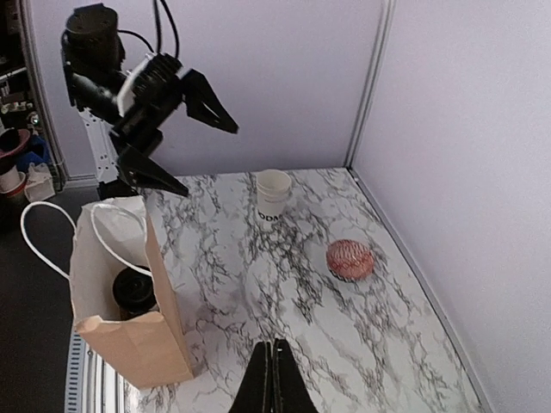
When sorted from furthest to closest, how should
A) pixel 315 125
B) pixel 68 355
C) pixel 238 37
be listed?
pixel 315 125 → pixel 238 37 → pixel 68 355

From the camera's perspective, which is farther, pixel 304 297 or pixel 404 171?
pixel 404 171

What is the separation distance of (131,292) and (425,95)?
79.4 centimetres

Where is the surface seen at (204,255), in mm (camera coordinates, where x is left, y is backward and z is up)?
(154, -699, -122)

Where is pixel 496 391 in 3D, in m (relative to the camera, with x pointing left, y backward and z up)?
(-0.498, -0.423, -0.409)

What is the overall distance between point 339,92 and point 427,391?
0.871m

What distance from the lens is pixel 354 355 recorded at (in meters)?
0.533

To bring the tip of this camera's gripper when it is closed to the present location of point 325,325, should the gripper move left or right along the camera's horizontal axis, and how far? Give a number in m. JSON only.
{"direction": "right", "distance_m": 0.118}

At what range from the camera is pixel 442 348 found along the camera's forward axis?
1.783 feet

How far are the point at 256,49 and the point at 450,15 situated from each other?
1.732ft

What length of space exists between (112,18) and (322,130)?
83.0cm

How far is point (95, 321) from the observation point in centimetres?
27.6

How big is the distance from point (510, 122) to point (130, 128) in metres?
0.631

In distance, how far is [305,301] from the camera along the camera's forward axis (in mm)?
628

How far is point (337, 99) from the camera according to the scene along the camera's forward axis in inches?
36.06

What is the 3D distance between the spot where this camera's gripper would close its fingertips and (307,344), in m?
0.515

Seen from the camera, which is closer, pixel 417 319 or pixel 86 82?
pixel 86 82

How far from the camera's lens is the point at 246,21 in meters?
0.701

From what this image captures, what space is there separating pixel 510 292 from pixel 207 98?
2.079ft

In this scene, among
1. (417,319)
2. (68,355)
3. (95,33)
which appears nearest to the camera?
(95,33)

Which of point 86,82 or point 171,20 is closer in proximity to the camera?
point 86,82

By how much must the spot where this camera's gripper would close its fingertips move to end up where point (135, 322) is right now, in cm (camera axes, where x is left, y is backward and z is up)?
(14.7, -19.3, -7.7)

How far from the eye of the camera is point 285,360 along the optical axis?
0.080 m

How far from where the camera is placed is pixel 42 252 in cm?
62.9

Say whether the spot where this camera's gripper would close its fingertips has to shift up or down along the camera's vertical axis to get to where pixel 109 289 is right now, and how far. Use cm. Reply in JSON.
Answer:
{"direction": "down", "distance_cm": 9.2}

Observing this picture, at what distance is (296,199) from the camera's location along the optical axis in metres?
0.891

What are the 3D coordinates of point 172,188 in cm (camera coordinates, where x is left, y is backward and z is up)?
(9.6, -28.7, 1.7)
